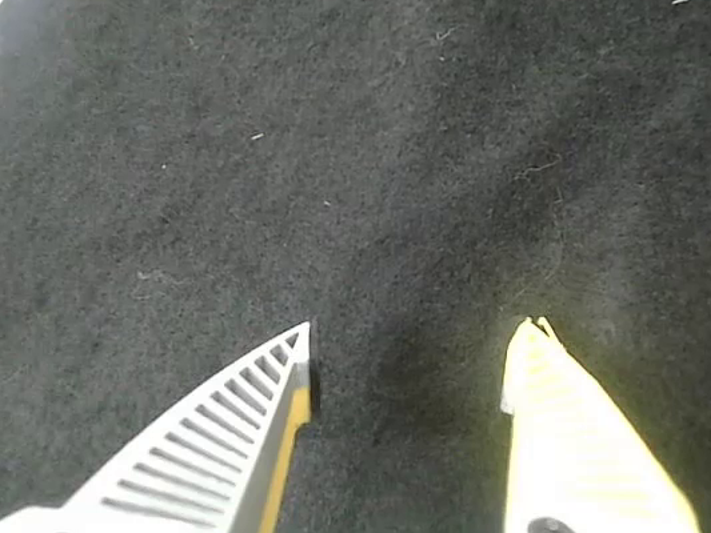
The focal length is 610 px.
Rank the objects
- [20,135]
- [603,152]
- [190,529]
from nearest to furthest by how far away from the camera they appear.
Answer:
[190,529] → [603,152] → [20,135]

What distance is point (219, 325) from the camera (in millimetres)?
150

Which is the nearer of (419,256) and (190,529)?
(190,529)

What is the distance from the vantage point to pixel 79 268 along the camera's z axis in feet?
0.515

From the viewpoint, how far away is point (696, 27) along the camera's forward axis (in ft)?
0.487

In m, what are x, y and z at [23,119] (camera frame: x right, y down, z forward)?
(-0.092, -0.041, 0.167)

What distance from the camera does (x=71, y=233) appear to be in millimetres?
159

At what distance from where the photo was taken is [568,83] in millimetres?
149

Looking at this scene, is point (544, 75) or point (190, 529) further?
point (544, 75)

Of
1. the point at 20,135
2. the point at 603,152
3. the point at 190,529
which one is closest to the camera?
the point at 190,529

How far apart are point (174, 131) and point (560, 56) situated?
4.00 inches

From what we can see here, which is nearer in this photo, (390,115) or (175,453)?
(175,453)

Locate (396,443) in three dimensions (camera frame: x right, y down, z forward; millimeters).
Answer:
(10, 41, 142)

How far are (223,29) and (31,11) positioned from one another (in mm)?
59

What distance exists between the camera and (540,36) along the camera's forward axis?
0.152m

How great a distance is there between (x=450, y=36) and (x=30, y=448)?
5.79 inches

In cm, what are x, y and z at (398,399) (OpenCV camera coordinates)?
(1.0, 3.1, 14.3)

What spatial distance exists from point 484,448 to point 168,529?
3.26 inches

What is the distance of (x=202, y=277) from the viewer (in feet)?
0.500

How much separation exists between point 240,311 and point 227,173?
0.036 meters

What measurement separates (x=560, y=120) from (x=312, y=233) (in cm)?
6.7

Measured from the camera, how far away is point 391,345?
0.145 metres

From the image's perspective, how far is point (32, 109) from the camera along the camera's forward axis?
0.167 meters
